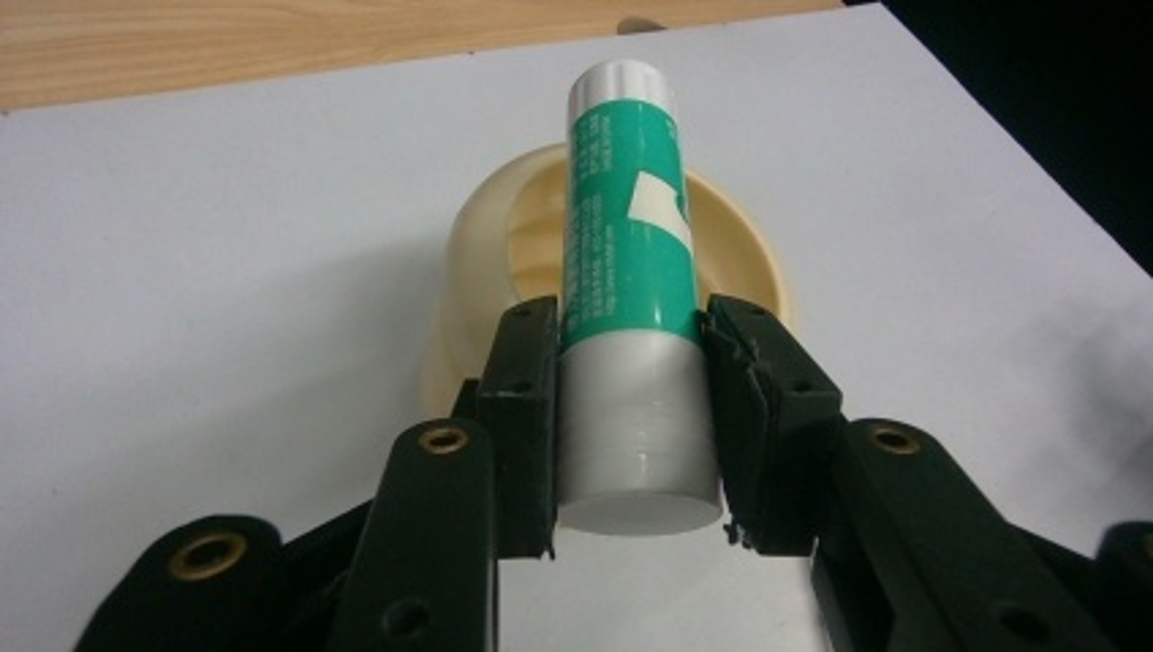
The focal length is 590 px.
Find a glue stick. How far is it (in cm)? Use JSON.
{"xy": [634, 427], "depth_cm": 8.5}
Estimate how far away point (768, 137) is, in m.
0.37
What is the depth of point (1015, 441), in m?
0.31
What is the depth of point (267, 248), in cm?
23.0
